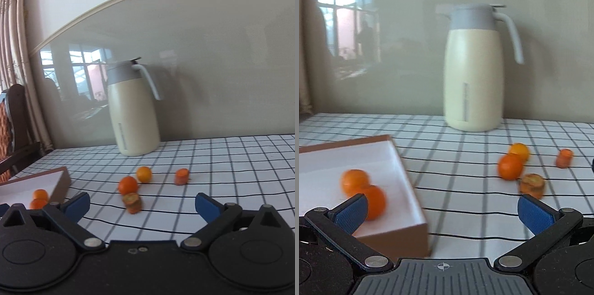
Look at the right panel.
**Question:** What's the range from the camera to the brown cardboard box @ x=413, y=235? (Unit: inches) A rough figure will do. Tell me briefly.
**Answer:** Roughly 7 inches from the viewpoint.

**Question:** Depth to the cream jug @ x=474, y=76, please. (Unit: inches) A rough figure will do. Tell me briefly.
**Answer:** Estimated at 17 inches.

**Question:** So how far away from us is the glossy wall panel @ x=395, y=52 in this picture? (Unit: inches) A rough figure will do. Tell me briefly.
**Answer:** About 23 inches.

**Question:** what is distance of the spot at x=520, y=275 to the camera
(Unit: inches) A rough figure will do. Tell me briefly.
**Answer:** Around 2 inches.

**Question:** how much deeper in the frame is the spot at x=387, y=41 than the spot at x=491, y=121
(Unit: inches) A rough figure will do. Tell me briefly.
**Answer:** Roughly 3 inches.

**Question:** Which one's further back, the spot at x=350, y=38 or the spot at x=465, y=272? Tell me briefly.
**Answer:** Probably the spot at x=350, y=38.

